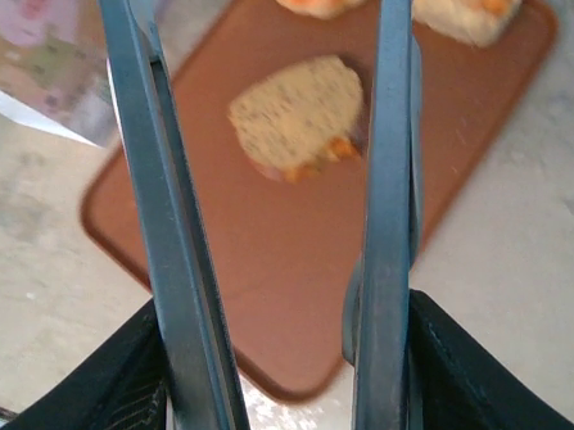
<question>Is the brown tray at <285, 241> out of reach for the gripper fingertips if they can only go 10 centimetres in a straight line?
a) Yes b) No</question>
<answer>a)</answer>
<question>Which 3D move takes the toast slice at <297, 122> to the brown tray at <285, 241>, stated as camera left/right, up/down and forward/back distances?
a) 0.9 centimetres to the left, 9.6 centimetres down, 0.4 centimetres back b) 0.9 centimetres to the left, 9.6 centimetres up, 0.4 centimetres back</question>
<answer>a)</answer>
